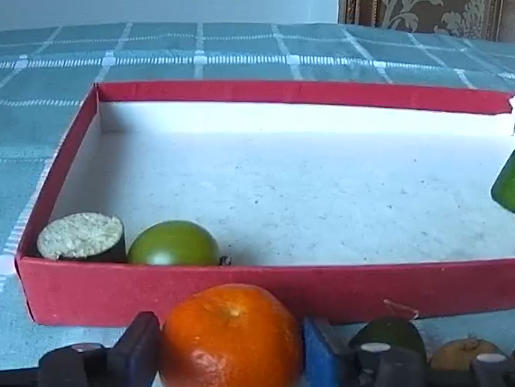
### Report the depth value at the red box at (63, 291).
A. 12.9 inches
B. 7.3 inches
B.

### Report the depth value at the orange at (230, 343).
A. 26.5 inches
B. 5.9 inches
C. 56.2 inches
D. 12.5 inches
B.

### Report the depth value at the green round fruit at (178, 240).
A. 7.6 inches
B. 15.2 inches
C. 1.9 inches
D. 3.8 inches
A.

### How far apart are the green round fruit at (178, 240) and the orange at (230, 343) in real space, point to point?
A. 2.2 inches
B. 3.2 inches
A.

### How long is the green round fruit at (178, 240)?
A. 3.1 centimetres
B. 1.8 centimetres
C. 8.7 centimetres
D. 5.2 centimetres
A.

